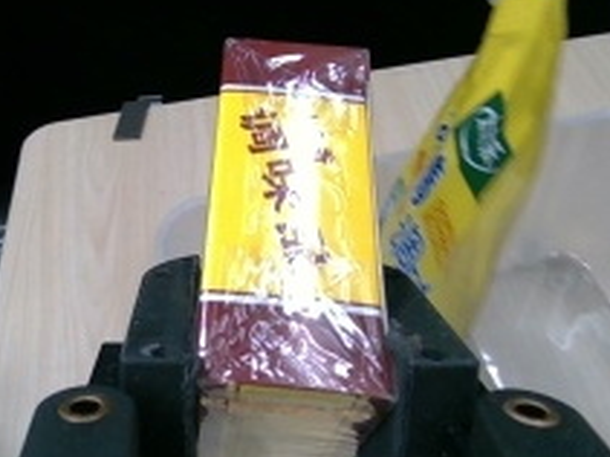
Estimate the distance from the camera to the yellow pouch @ 475,157. (Unit: millimetres)

194

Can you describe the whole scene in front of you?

A shiny plastic-wrapped box in dark red and yellow, with dark Chinese characters, is between two dark gripper jaws. To the right is a blurry yellow bag with a green diamond-shaped logo, near some clear plastic. Behind them is a light wooden tabletop with a piece of dark tape at its edge, and the background is black.

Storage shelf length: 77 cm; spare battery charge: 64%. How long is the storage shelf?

The storage shelf is 77 cm long.

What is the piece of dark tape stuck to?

The light wooden tabletop

Of the spot at pixel 585,339 and the spot at pixel 244,348, which sits deeper in the scene?

spot at pixel 585,339

Work out whether the red-yellow box @ 290,244 or the spot at pixel 559,44 is the more distant one.

spot at pixel 559,44

From the camera, how far is the spot at pixel 241,334 in millimetres?

78

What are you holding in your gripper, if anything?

A plastic-wrapped dark red and yellow box

